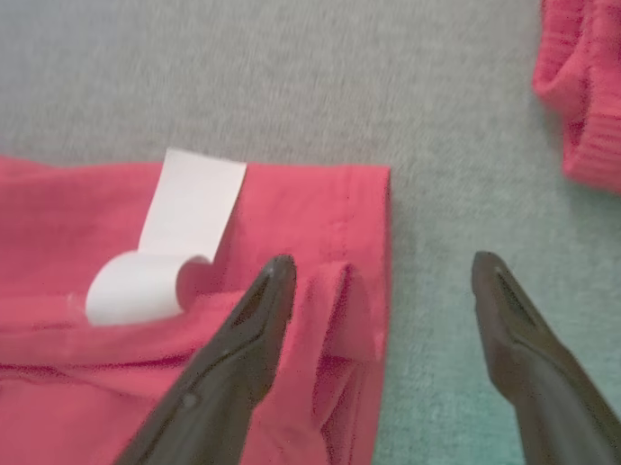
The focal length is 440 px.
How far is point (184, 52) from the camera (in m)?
0.180
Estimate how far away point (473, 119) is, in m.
0.163
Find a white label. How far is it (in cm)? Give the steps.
Position in the image: (178, 232)
Edges: (122, 324), (217, 158)
Size in the image = √((217 − 122)² + (324 − 158)²) = 191 px
Real size ≈ 5.6 cm
Distance from the camera = focal length × real size ÷ size in the image = 440 × 5.6 ÷ 191 = 12.9 cm
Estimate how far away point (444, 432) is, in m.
0.129
